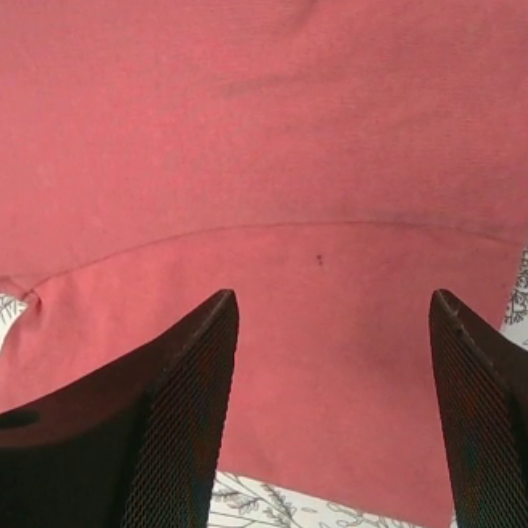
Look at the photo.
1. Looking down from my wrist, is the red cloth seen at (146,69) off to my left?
yes
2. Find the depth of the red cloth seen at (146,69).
about 22.7 centimeters
